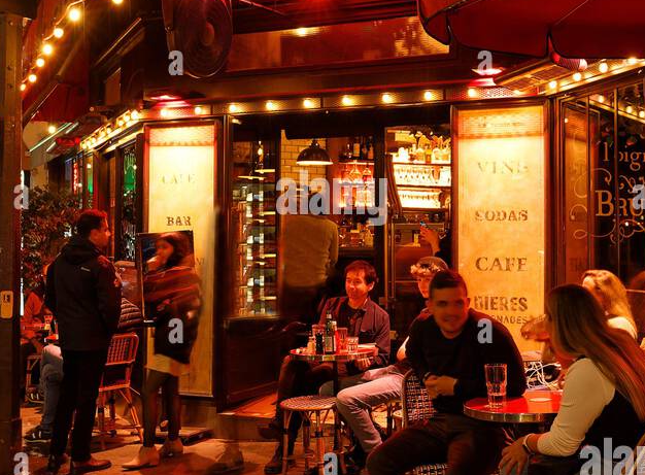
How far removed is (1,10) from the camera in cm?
759

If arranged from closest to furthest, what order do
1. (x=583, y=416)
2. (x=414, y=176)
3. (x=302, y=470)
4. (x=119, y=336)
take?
(x=583, y=416) → (x=302, y=470) → (x=119, y=336) → (x=414, y=176)

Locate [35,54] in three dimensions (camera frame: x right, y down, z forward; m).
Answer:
(-3.37, -2.15, 11.11)

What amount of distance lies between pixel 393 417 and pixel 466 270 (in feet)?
7.18

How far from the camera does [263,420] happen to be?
8826 millimetres

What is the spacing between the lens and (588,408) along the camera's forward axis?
4216 mm

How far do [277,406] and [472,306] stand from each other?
250cm

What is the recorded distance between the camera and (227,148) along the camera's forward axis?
9542 millimetres

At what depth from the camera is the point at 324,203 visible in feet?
35.6

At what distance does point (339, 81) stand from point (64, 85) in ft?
18.0

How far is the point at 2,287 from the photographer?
757 centimetres

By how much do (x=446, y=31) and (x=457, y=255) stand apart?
13.3ft

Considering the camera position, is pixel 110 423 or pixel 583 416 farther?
pixel 110 423

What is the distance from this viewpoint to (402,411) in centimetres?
588

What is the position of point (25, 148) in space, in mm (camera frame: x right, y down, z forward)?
(-6539, -1947, 20789)

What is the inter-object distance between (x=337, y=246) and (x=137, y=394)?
105 inches

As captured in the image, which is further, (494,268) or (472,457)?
(494,268)

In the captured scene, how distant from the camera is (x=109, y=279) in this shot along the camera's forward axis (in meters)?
7.60

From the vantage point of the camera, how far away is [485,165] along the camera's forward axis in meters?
8.94

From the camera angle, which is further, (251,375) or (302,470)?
(251,375)

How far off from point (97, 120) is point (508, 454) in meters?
8.88

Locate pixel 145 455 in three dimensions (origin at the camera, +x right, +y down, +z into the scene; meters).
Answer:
(-1.47, 1.82, 7.82)

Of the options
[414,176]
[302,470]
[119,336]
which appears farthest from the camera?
[414,176]
